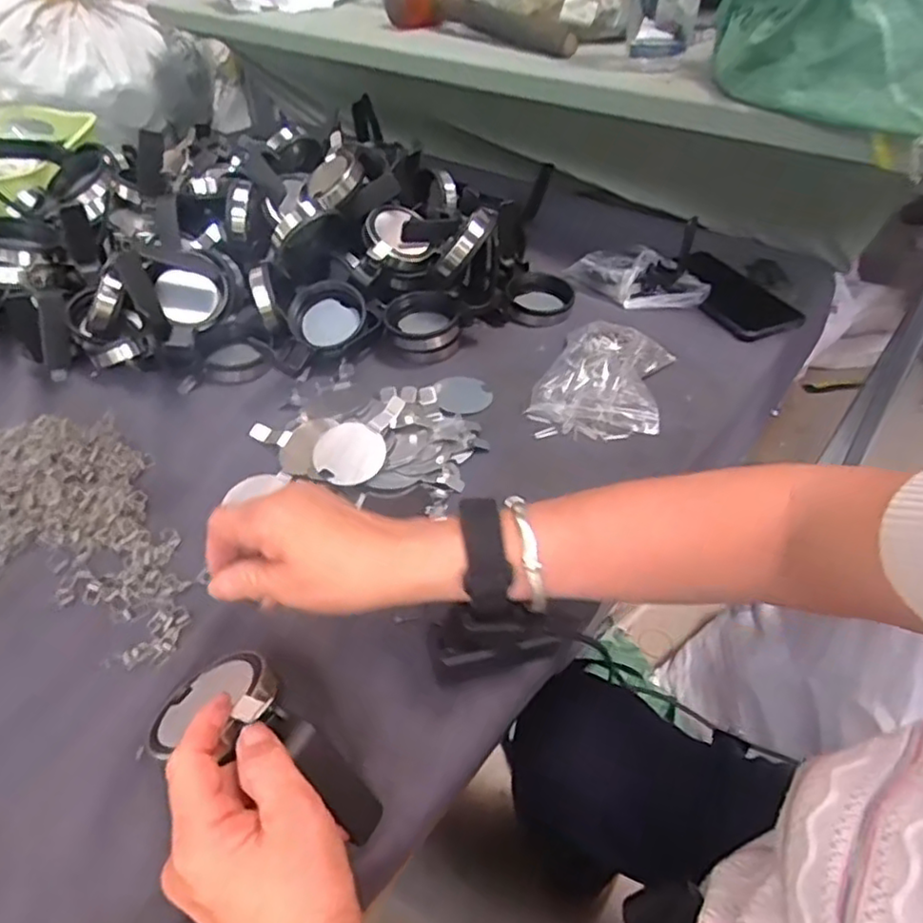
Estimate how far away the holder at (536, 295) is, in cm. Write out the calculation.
Endpoints: (507, 298), (575, 298)
Real size ~ 7.2 cm
Apparent size = 575 - 507 = 68 px
Focal length ~ 660 px
Distance from the camera = focal length * real size / apparent size = 660 * 7.2 / 68 = 69.9 cm
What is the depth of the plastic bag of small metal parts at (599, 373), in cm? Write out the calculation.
Endpoints: (524, 412), (659, 412)
Real size ~ 12.1 cm
Apparent size = 659 - 524 = 135 px
Distance from the camera = focal length * real size / apparent size = 660 * 12.1 / 135 = 59.2 cm
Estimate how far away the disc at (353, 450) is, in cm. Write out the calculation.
Endpoints: (312, 454), (386, 454)
Real size ~ 5.7 cm
Apparent size = 386 - 312 = 74 px
Distance from the camera = focal length * real size / apparent size = 660 * 5.7 / 74 = 50.8 cm
